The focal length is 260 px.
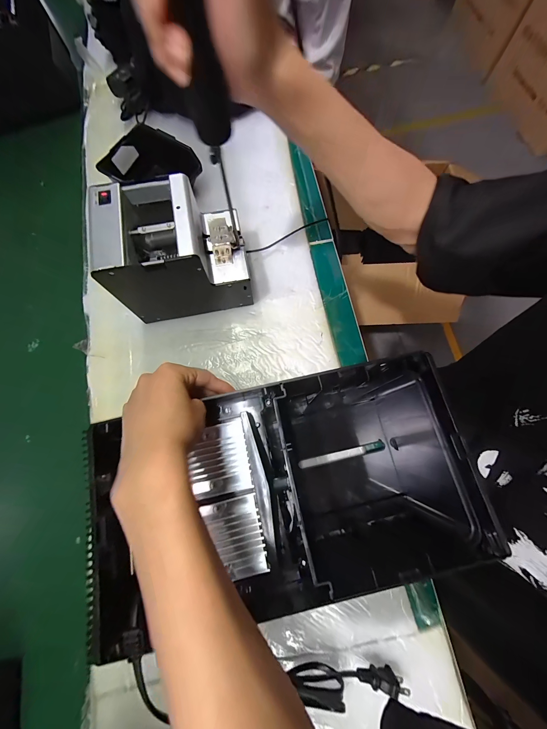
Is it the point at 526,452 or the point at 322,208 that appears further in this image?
the point at 322,208

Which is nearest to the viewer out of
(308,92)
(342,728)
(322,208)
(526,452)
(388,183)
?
(308,92)

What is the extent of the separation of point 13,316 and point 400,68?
2.37 metres

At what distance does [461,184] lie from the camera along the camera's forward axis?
26.7cm

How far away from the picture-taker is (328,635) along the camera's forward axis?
318 mm

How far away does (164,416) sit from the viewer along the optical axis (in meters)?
0.19

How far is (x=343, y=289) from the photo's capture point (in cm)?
44.8

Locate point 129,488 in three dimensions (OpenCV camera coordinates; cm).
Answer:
(-9.3, 8.1, 16.8)

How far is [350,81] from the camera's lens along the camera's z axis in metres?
1.65

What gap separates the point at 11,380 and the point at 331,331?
2.173ft

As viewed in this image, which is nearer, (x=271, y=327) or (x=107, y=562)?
(x=107, y=562)

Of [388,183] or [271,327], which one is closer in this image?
[388,183]

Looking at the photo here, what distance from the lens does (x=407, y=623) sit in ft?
1.05

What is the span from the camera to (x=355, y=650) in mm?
311

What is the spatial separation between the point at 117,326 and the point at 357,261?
2.329ft

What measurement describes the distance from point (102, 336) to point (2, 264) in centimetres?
38.1

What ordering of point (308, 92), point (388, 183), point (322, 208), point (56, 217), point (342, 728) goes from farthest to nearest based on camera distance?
point (56, 217), point (322, 208), point (342, 728), point (388, 183), point (308, 92)

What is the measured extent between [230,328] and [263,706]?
0.38m

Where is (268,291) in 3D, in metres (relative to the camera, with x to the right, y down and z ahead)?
(-0.009, -0.124, 0.438)

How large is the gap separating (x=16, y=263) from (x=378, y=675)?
93.3cm

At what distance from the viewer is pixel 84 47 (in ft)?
1.75

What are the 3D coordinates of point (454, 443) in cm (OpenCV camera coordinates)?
(16.8, 7.3, 24.0)

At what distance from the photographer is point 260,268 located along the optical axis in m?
0.45
